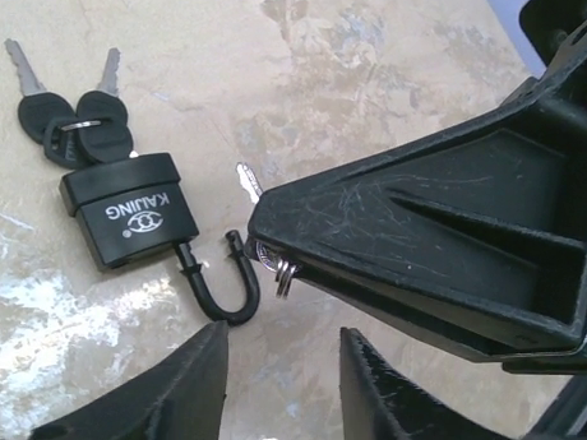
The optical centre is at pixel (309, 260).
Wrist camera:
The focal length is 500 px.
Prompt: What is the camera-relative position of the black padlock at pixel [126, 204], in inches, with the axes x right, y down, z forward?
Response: -3.5, -1.1, 9.6

